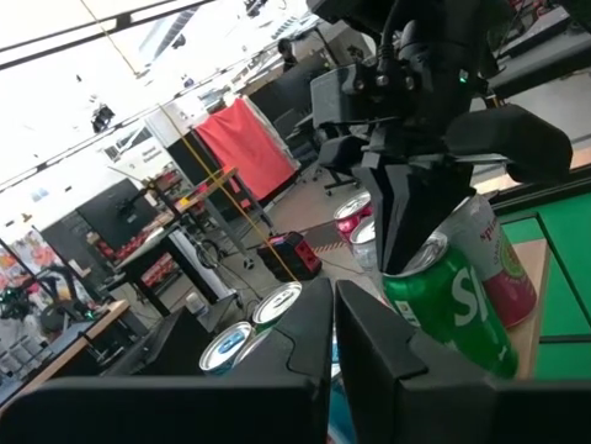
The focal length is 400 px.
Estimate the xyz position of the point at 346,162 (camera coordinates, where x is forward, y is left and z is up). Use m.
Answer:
(0.317, -0.041, 0.047)

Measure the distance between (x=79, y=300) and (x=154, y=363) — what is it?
1.256 m

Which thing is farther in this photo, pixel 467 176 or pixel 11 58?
pixel 11 58

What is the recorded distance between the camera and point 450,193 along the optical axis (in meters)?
0.263

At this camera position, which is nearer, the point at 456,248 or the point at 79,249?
the point at 456,248

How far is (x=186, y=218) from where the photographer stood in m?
3.607

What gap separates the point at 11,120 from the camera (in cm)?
382.3

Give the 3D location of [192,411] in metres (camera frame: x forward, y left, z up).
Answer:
(0.035, 0.009, -0.017)

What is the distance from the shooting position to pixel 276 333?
72 mm

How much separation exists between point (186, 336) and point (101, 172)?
8.297 feet

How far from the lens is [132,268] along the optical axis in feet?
10.778

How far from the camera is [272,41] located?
16.193 ft

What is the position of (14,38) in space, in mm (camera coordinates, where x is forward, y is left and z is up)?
(2288, 1621, 1055)

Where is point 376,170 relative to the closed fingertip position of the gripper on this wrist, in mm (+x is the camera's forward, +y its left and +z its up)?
(172, -47, 56)

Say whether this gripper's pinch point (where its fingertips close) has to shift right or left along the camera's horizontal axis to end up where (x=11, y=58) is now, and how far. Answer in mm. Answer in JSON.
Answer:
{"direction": "left", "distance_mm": 1665}

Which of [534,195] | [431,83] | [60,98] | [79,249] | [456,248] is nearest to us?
[431,83]

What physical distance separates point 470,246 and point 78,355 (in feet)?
9.085

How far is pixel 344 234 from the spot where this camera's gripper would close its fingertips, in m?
0.350

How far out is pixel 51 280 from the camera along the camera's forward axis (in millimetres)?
3103

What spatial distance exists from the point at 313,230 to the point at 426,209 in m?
3.835

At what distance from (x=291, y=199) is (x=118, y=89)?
244.7 centimetres

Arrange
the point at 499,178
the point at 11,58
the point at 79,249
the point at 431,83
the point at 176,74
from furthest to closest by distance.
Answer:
the point at 176,74, the point at 79,249, the point at 11,58, the point at 499,178, the point at 431,83

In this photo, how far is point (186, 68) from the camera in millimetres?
4691

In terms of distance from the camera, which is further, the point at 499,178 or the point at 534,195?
the point at 499,178

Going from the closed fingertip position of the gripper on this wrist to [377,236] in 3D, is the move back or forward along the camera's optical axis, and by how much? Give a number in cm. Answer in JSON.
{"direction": "forward", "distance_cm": 17.7}

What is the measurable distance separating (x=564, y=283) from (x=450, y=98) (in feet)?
1.392

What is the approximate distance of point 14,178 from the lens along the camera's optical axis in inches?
149.20
